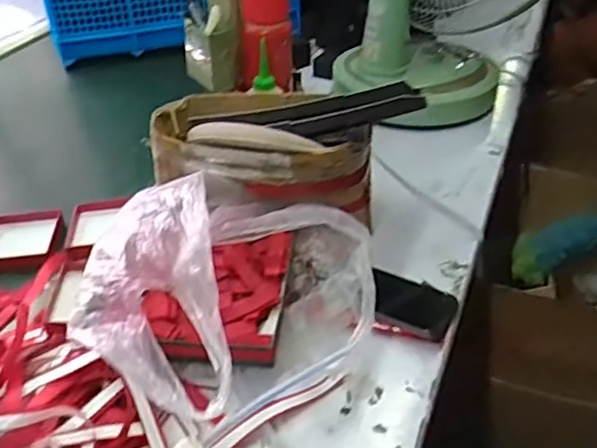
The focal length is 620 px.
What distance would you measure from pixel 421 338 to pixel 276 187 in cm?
22.0

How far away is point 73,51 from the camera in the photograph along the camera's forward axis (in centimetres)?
119.1

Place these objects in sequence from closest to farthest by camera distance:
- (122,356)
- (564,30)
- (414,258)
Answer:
1. (122,356)
2. (414,258)
3. (564,30)

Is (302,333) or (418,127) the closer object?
(302,333)

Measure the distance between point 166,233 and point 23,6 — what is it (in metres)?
1.645

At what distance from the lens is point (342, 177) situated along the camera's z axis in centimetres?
68.2

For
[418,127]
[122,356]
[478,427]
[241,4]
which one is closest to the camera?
[122,356]

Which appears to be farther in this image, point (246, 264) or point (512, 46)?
point (512, 46)

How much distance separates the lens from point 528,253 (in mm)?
1128

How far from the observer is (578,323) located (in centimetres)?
83.3

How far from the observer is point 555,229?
110.2 cm

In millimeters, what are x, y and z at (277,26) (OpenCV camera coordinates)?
(-32, -285, 876)

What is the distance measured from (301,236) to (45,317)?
28.3cm

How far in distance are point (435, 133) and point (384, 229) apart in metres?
0.302

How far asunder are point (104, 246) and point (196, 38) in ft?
1.473

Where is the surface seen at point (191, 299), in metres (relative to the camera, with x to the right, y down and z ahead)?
(-0.086, 0.060, 0.489)

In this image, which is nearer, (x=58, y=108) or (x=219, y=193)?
(x=219, y=193)

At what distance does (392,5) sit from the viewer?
924 millimetres

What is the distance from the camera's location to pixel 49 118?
107.8 centimetres

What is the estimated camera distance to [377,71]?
97.8cm

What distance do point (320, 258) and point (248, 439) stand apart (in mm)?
194

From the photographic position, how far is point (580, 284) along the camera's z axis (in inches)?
44.70

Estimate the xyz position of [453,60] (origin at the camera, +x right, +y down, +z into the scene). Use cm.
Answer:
(25.4, -27.2, 103.2)
